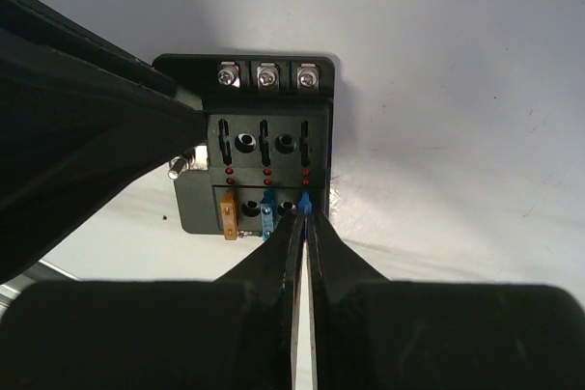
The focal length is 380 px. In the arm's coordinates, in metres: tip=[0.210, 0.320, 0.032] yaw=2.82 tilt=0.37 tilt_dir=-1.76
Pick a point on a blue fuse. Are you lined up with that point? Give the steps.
Blue fuse: at (266, 205)
Going straight down, the gripper lands at: (301, 186)
Gap right in the image ≈ -0.012 m
Gap up in the image ≈ 0.005 m (measured parallel to the ground, though from here the point appears below the landing spot)
Image right, in the arm's axes = (cos(yaw), sin(yaw)) = (cos(2.82), sin(2.82)) = (-0.949, 0.316)
Image up, in the arm's axes = (-sin(yaw), cos(yaw)) = (-0.316, -0.949)
Move = gap right × image right + gap up × image up = -0.012 × (-0.949, 0.316) + 0.005 × (-0.316, -0.949) = (0.010, -0.009) m
New position = tip + move = (0.210, 0.320) + (0.010, -0.009) = (0.220, 0.311) m
Distance to move = √(0.010² + (-0.009)²) = 0.013 m
Lined up (within 0.02 m)? 0.013 < 0.02, so yes
